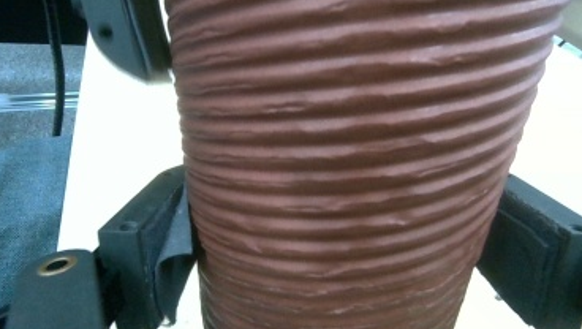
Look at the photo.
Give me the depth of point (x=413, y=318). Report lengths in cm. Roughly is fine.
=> Close to 6 cm.
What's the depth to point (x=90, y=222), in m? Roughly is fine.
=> Approximately 0.18 m.
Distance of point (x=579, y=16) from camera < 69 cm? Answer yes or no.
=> No.
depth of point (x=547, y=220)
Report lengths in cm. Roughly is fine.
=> 6 cm or so.
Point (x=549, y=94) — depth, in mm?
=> It's roughly 361 mm from the lens.
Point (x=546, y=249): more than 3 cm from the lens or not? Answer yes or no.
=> Yes.
